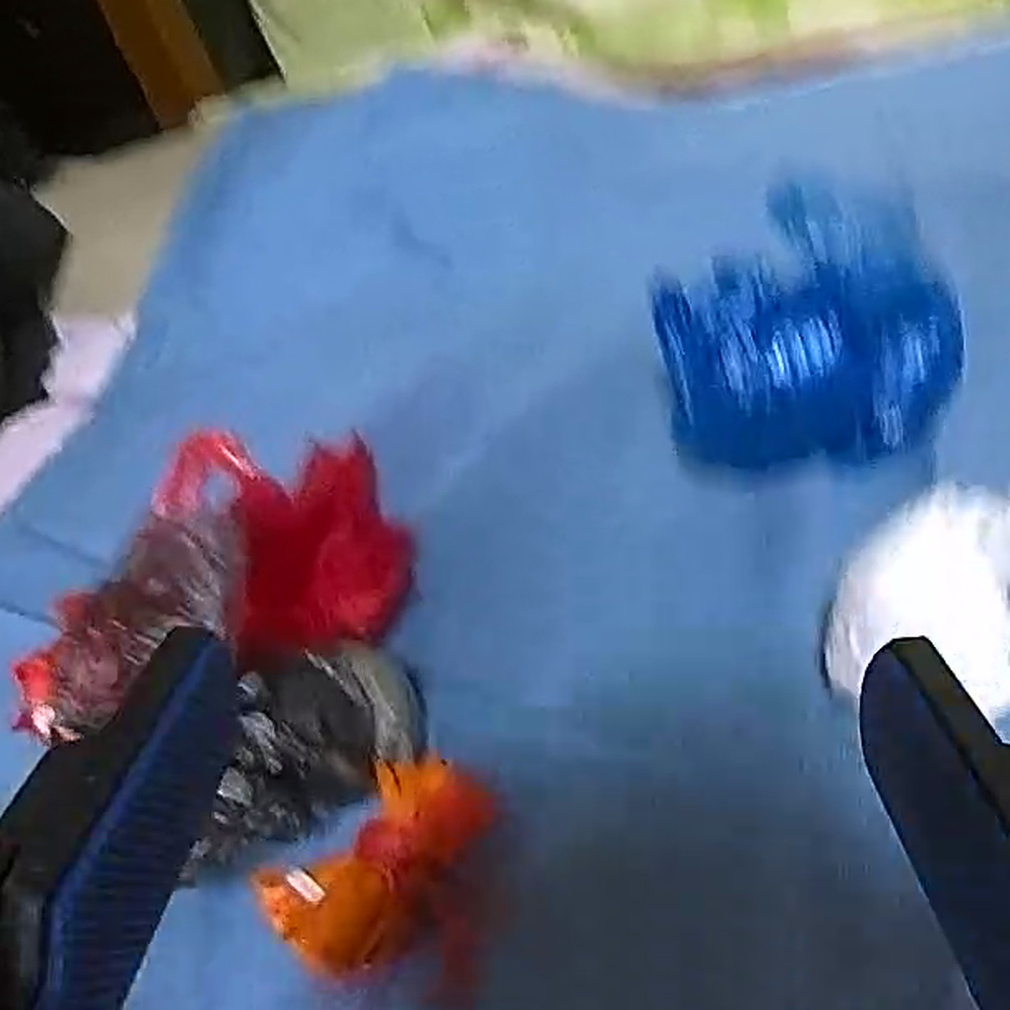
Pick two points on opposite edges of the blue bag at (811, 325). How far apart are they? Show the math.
True span ≈ 9.6 cm
Edges: (658, 351), (958, 301)
Apparent span = sqrt((958 - 658)^2 + (351 - 301)^2) = 304 px
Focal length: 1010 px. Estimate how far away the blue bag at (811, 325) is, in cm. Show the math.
Distance from the camera = focal length * true span / apparent span = 1010 * 9.6 / 304 = 31.9 cm
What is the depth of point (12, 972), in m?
0.06
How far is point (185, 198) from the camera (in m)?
0.72
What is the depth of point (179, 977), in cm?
24.3
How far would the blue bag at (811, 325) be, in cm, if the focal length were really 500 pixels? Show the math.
Distance from the camera = focal length * true span / apparent span = 500 * 9.6 / 304 = 15.8 cm
